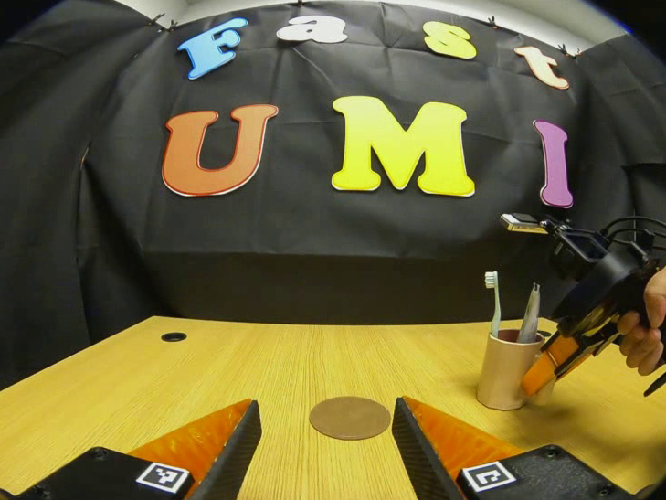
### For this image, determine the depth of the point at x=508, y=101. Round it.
0.66 metres.

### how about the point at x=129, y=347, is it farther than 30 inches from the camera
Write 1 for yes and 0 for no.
0

